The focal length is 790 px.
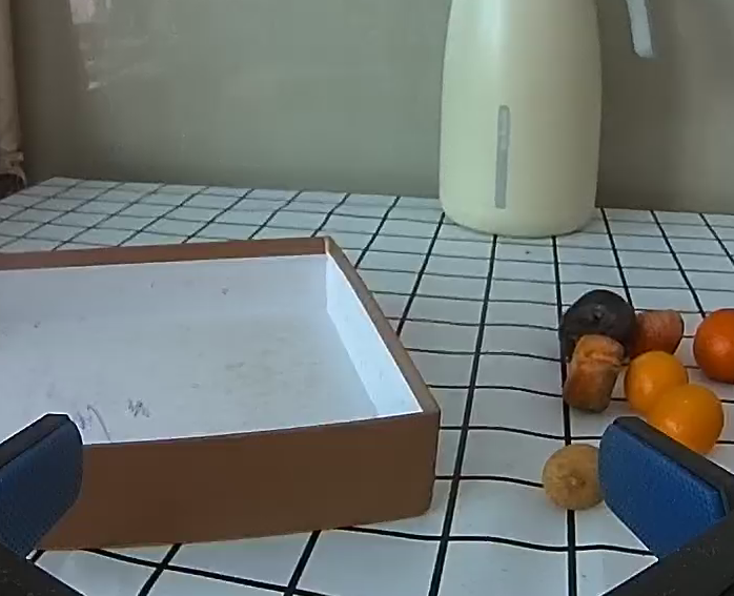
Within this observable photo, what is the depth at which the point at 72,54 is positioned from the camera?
0.790 meters

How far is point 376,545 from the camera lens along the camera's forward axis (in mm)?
279

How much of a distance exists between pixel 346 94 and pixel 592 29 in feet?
0.852

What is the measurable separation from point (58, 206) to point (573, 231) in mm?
469

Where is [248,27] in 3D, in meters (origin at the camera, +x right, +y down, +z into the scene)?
(-0.118, -0.268, 0.744)

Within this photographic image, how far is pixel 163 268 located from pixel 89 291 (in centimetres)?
4.6

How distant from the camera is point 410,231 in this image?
2.093ft

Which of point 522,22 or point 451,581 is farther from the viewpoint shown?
point 522,22

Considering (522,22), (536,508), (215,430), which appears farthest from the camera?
(522,22)

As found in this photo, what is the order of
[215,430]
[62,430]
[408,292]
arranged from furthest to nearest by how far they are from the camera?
[408,292] > [215,430] > [62,430]

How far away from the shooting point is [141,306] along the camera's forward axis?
450 mm

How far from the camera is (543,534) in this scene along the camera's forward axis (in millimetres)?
282

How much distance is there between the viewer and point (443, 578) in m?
0.261

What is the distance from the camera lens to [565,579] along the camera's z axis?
259mm

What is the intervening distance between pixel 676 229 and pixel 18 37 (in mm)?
720

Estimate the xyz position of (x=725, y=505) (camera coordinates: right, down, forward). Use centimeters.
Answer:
(4.8, 2.9, 9.6)

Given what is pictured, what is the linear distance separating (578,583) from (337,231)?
1.385ft

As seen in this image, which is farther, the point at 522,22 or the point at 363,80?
the point at 363,80

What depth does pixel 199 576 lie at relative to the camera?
25.9 cm

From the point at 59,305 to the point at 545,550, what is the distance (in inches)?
12.19

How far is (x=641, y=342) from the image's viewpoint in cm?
40.6

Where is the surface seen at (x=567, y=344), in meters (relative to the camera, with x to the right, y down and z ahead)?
(0.107, 0.026, 0.412)
